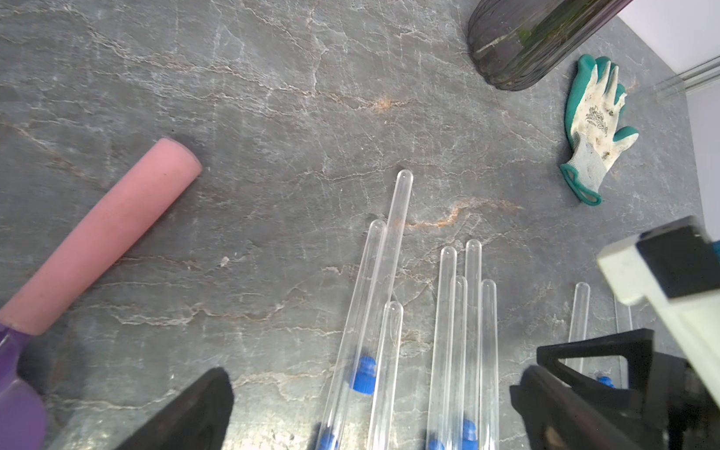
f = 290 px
Question: For this photo, is the spot at (x=227, y=57) or the spot at (x=453, y=270) closer to the camera?
a) the spot at (x=227, y=57) b) the spot at (x=453, y=270)
Answer: a

Question: The spot at (x=248, y=35) and the spot at (x=499, y=403): which is further from the camera?
a) the spot at (x=248, y=35) b) the spot at (x=499, y=403)
Answer: b

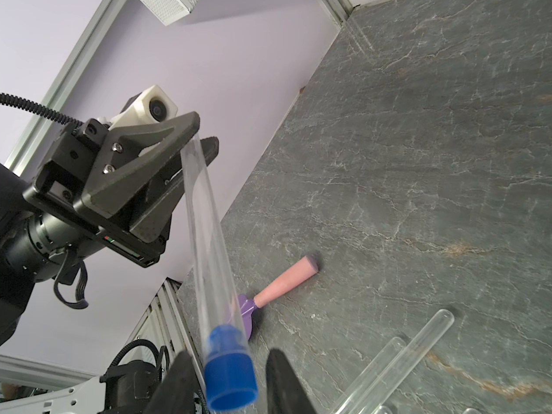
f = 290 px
Question: For this photo, is the spot at (x=62, y=75) or the spot at (x=246, y=41) closer to the camera?
a) the spot at (x=246, y=41) b) the spot at (x=62, y=75)
Answer: b

Question: The spot at (x=516, y=172) and the spot at (x=242, y=87): which is further from the camera?
a) the spot at (x=516, y=172) b) the spot at (x=242, y=87)
Answer: b

